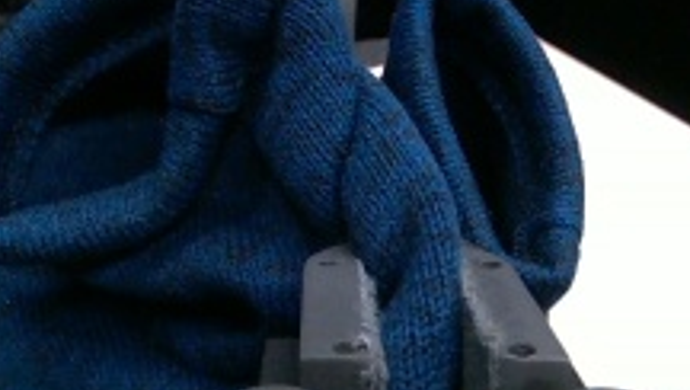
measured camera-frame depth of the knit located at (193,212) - 5in
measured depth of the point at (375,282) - 4in
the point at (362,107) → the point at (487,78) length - 2in
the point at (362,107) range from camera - 4in
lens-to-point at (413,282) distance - 4in
